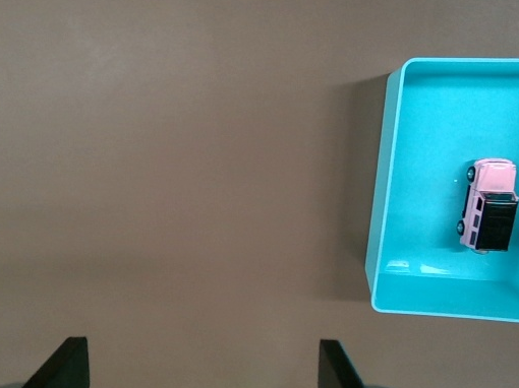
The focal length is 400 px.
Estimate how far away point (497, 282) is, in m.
0.565
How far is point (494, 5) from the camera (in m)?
0.484
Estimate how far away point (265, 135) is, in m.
0.560
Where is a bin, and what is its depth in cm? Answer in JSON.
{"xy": [384, 213], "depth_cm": 47.8}
